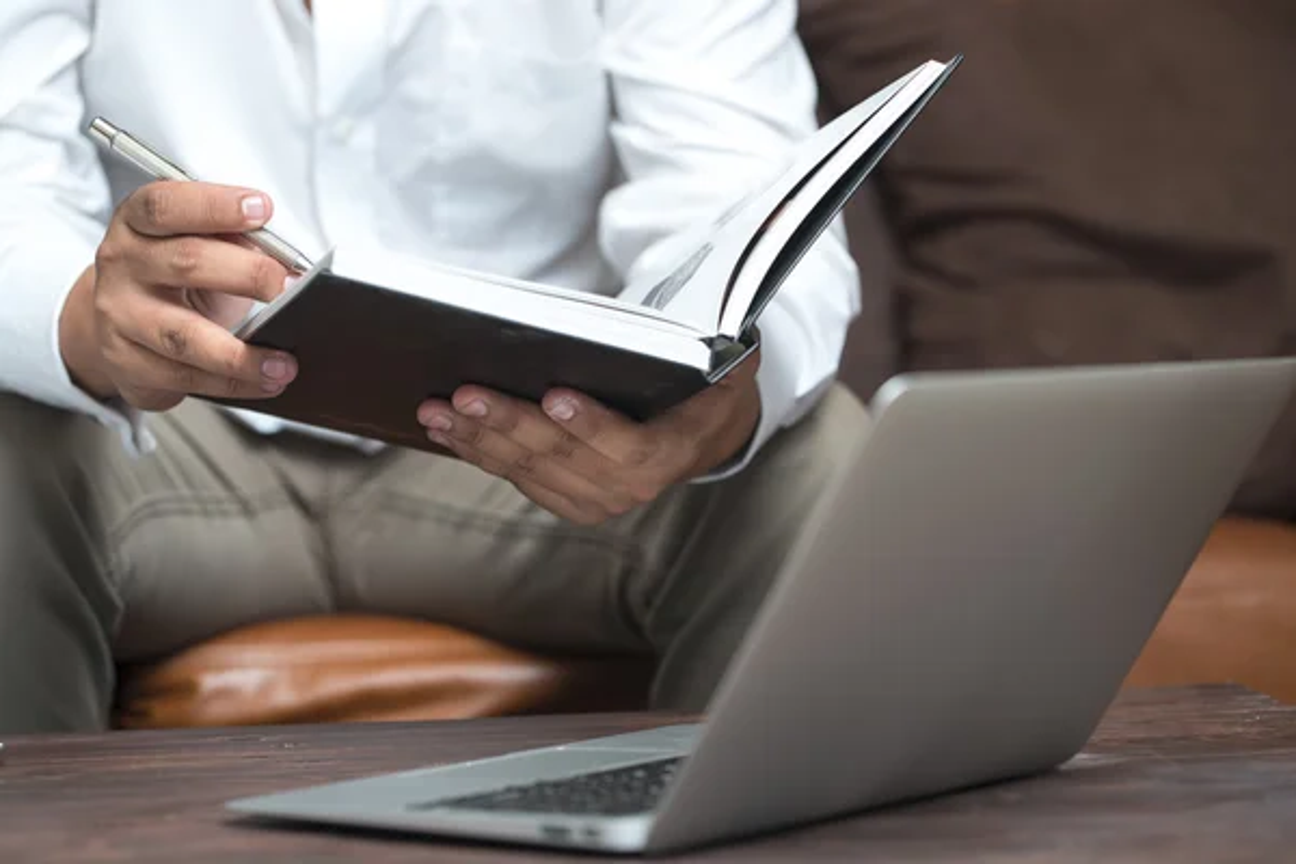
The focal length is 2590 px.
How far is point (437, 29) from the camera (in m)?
1.459
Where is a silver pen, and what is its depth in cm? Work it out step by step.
Position in the image: (176, 171)
Edges: (91, 122), (309, 268)
Span in pixels = sqrt((309 - 91)^2 + (268 - 122)^2) = 262 px
True span ≈ 11.0 cm
Depth = focal length * true span / span in pixels = 2590 * 11.0 / 262 = 108.7 cm
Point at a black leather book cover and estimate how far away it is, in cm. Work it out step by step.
Position in the image: (437, 359)
Edges: (251, 342), (731, 363)
Span in pixels = sqrt((731 - 251)^2 + (363 - 342)^2) = 480 px
True span ≈ 18.9 cm
Depth = focal length * true span / span in pixels = 2590 * 18.9 / 480 = 102.0 cm
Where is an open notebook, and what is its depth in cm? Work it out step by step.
Position in the image: (569, 331)
Edges: (225, 402), (951, 72)
Span in pixels = sqrt((951 - 225)^2 + (402 - 72)^2) = 797 px
True span ≈ 30.8 cm
Depth = focal length * true span / span in pixels = 2590 * 30.8 / 797 = 100.1 cm
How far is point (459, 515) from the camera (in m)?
1.395
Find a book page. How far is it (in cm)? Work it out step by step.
Position in the image: (741, 230)
Edges: (655, 309), (916, 72)
Span in pixels = sqrt((916 - 655)^2 + (309 - 72)^2) = 353 px
True span ≈ 14.0 cm
Depth = focal length * true span / span in pixels = 2590 * 14.0 / 353 = 102.7 cm
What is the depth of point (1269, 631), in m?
1.490
